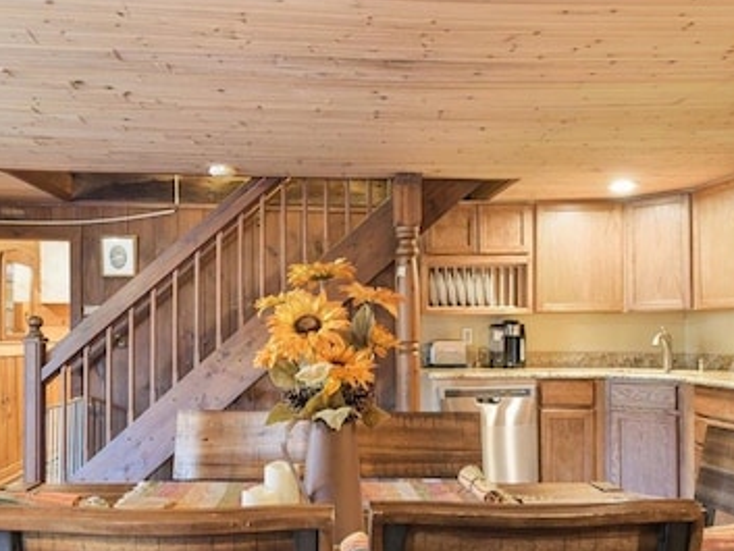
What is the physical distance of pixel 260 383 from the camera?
156 inches

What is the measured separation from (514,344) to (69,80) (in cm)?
364

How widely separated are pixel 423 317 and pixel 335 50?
313 cm

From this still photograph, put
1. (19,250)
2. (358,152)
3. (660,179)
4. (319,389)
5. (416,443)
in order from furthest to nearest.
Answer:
(19,250), (660,179), (358,152), (416,443), (319,389)

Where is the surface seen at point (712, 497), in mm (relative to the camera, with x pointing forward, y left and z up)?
(1788, -884, -576)

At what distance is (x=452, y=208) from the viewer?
4833 millimetres

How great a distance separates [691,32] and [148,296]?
300cm

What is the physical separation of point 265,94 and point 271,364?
1630mm

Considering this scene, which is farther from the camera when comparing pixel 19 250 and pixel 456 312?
pixel 19 250

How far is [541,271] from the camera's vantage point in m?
5.11

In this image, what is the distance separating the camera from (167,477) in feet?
12.7

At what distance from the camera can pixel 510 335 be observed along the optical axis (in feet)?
17.1

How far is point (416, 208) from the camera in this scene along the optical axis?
13.4ft

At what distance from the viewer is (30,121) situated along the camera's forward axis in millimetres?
3036

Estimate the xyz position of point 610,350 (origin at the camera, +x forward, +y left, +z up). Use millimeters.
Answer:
(5358, -1842, -585)

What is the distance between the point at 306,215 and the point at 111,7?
7.73 feet

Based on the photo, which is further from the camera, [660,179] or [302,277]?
[660,179]

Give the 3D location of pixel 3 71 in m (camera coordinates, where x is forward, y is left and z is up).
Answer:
(2.45, 1.30, 0.72)

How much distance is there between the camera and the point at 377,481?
6.48ft

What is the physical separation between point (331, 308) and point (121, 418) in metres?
3.35

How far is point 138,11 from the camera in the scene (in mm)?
2036

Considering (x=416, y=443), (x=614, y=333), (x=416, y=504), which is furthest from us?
(x=614, y=333)

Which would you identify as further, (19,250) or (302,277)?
(19,250)
